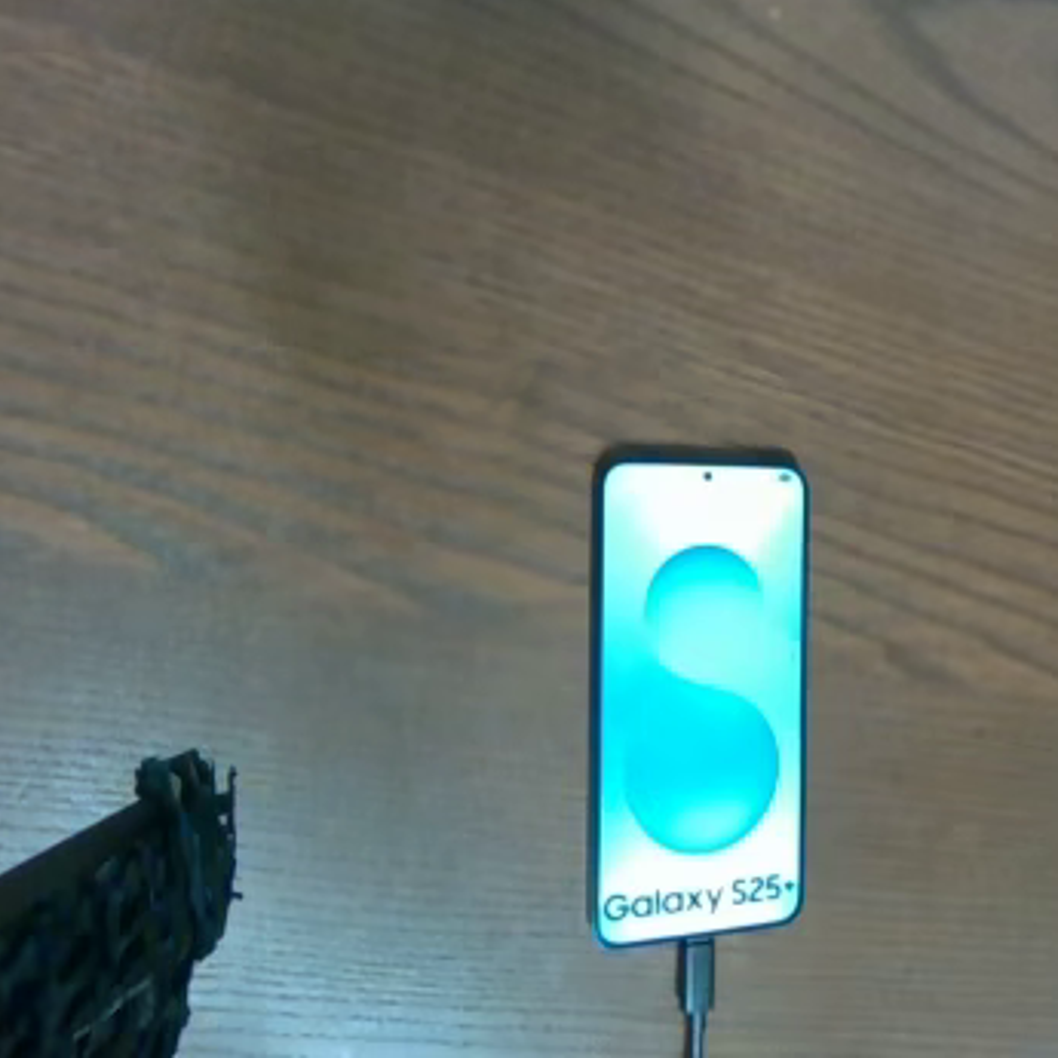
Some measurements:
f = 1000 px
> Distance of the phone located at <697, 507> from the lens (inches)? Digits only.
13.1
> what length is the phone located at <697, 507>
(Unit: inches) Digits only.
6.3
